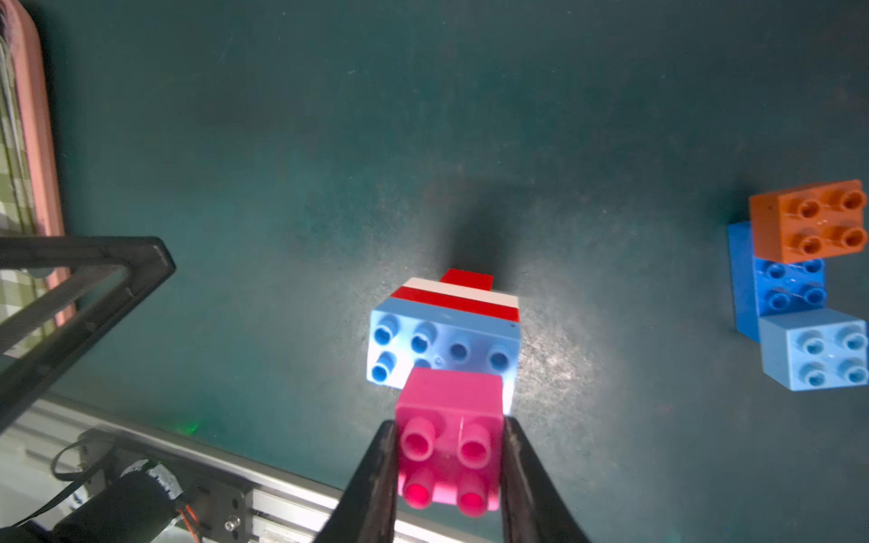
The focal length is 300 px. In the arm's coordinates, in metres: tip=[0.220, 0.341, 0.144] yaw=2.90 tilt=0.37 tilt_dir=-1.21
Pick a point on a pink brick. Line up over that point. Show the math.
Pink brick: at (449, 404)
Spot straight below the gripper: (438, 441)
Offset right in the image: about 0.004 m
Offset up in the image: about 0.016 m
Image right, in the arm's axes = (cos(yaw), sin(yaw)) = (cos(2.90), sin(2.90)) = (-0.971, 0.239)
Image up, in the arm's axes = (-sin(yaw), cos(yaw)) = (-0.239, -0.971)
Move = offset right * image right + offset up * image up = 0.004 * (-0.971, 0.239) + 0.016 * (-0.239, -0.971) = (-0.008, -0.015) m
Target = tip + move = (0.220, 0.341) + (-0.008, -0.015) = (0.212, 0.326) m
Length of the move = sqrt((-0.008)^2 + (-0.015)^2) = 0.017 m
Lined up to begin with (within 0.02 m)? 0.017 < 0.02, so yes
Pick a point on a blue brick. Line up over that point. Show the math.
Blue brick: at (785, 287)
Spot straight below the gripper: (438, 441)
Offset right in the image: about 0.167 m
Offset up in the image: about 0.030 m
Image right, in the arm's axes = (cos(yaw), sin(yaw)) = (cos(2.90), sin(2.90)) = (-0.971, 0.239)
Image up, in the arm's axes = (-sin(yaw), cos(yaw)) = (-0.239, -0.971)
Move = offset right * image right + offset up * image up = 0.167 * (-0.971, 0.239) + 0.030 * (-0.239, -0.971) = (-0.169, 0.011) m
Target = tip + move = (0.220, 0.341) + (-0.169, 0.011) = (0.051, 0.352) m
Length of the move = sqrt((-0.169)^2 + 0.011^2) = 0.169 m
Lined up to begin with (within 0.02 m)? 0.169 >= 0.02, so no
